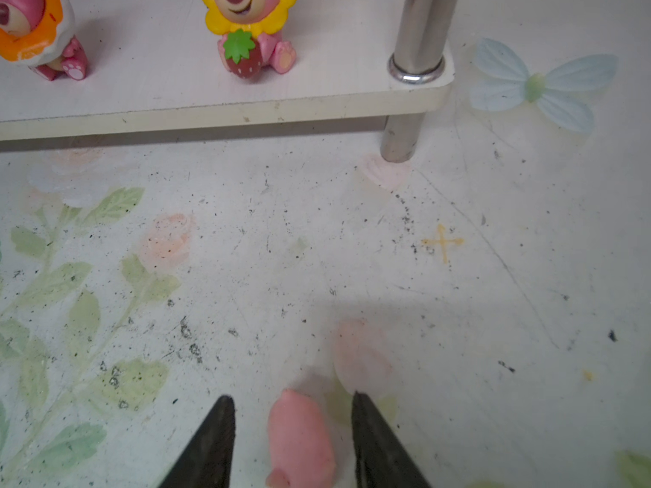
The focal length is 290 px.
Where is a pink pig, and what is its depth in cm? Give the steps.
Location: (301, 449)
Endpoints: (268, 438), (330, 440)
Span in pixels = √((330 - 268)² + (440 - 438)²) = 62 px
Real span ≈ 3.0 cm
Distance from the camera = focal length · real span / span in pixels = 290 · 3.0 / 62 = 14.0 cm
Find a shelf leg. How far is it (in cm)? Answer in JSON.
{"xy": [415, 63], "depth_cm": 15.5}
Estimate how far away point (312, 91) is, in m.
0.168
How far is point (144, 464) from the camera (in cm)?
16.5
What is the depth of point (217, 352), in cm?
18.4
